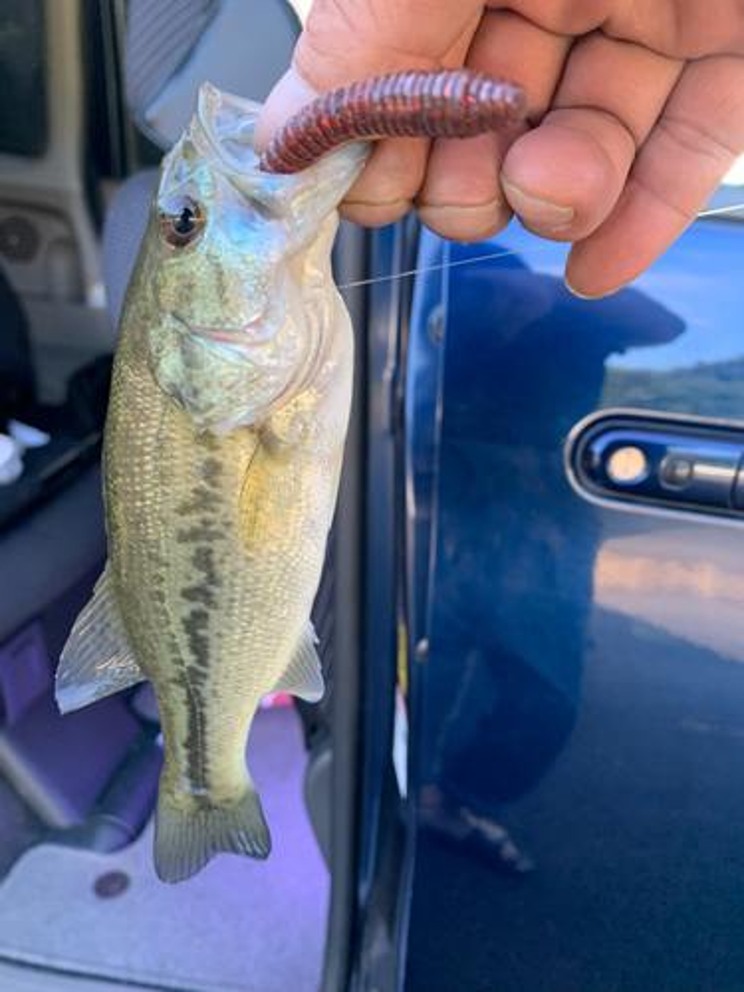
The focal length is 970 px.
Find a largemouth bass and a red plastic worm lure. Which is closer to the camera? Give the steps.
Largemouth bass: pixel (219, 471), depth ~ 27.5 cm
Red plastic worm lure: pixel (397, 114), depth ~ 20.0 cm
Comparison: 20.0 < 27.5
Closer: red plastic worm lure
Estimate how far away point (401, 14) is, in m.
0.230
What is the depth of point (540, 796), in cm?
34.5
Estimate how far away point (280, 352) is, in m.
0.270
